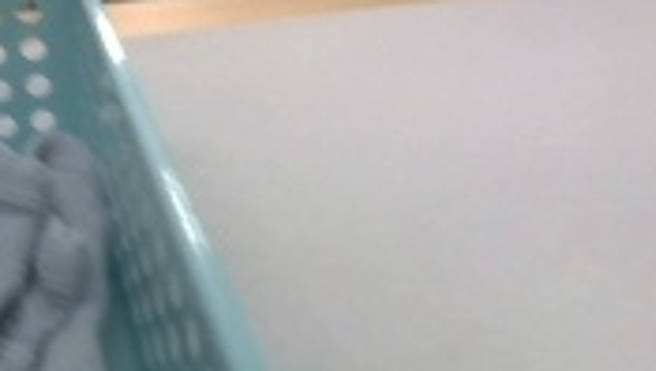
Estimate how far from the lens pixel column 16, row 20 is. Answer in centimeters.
29.5 centimetres from the camera.
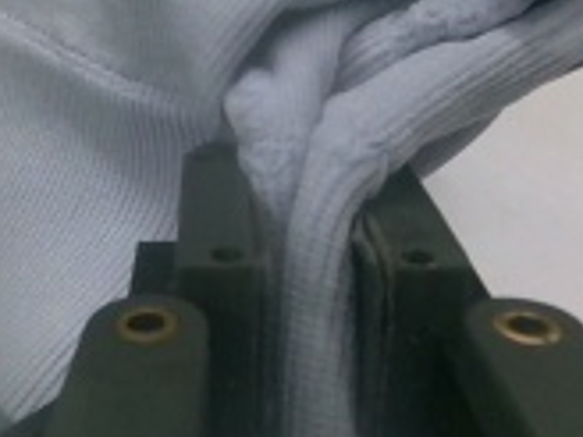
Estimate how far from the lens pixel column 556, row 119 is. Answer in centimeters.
37.3 centimetres from the camera.
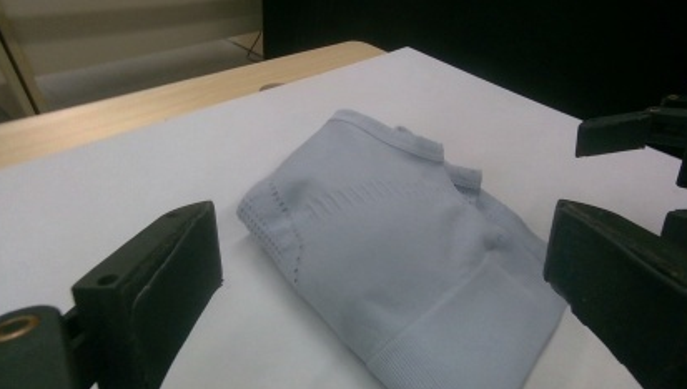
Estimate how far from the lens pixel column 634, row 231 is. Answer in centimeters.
7.3 centimetres from the camera.
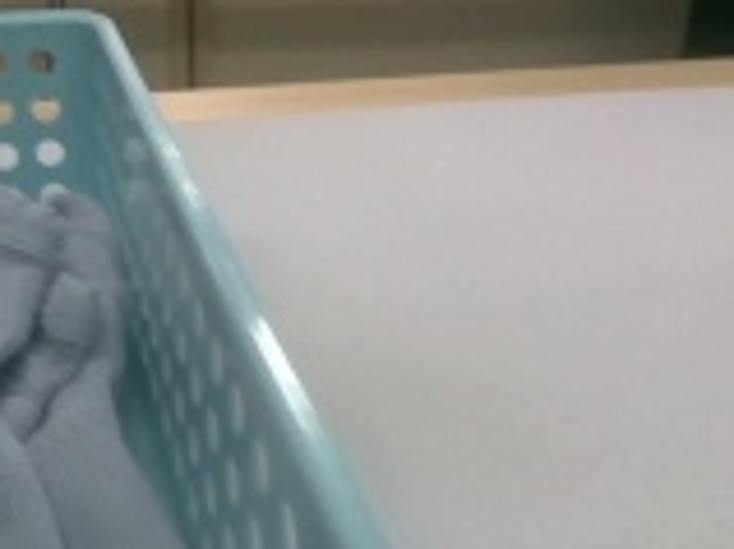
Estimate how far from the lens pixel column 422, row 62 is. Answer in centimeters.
171.8 centimetres from the camera.
